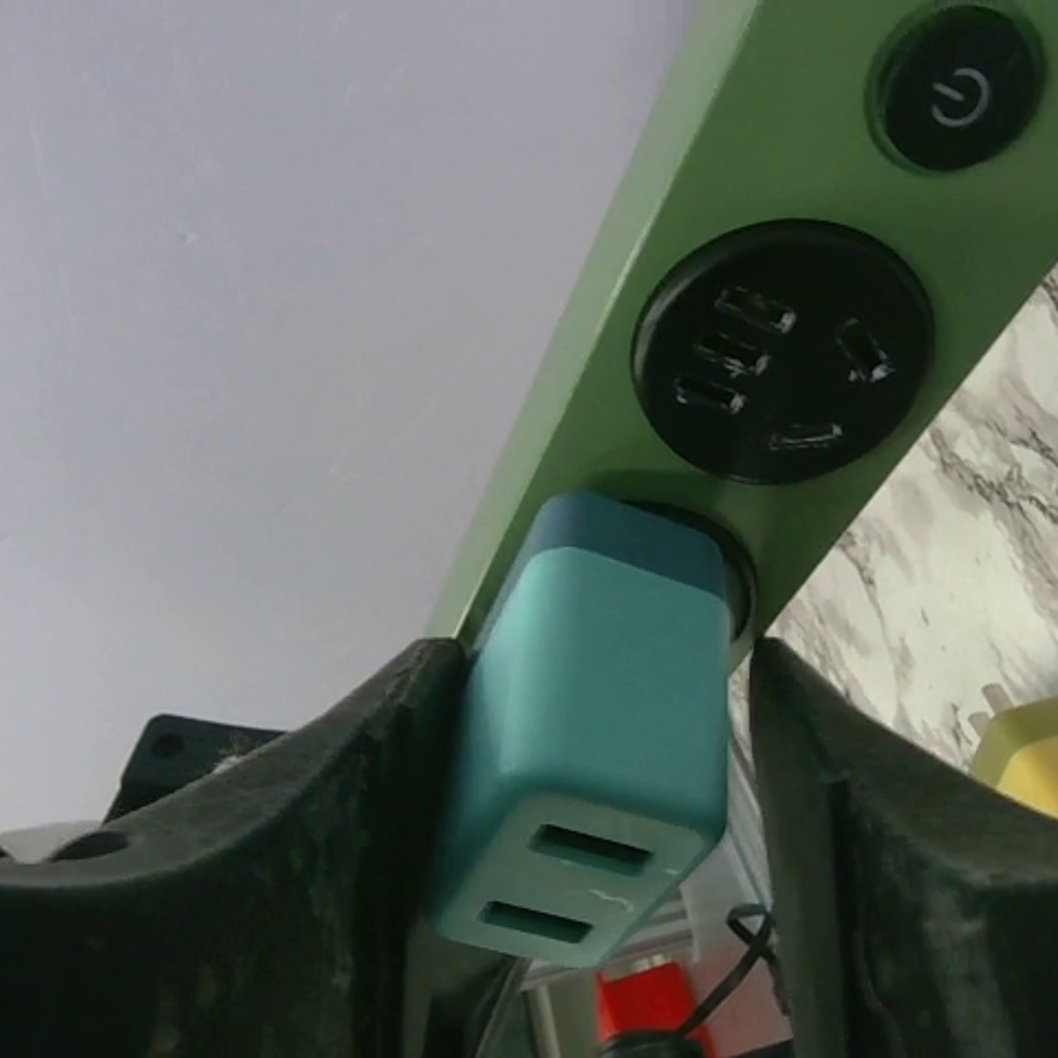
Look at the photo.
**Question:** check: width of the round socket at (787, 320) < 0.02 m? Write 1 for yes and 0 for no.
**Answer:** 0

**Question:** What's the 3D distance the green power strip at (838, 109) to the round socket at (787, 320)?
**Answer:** 0.023 m

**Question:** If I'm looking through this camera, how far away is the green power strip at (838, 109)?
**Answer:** 0.096 m

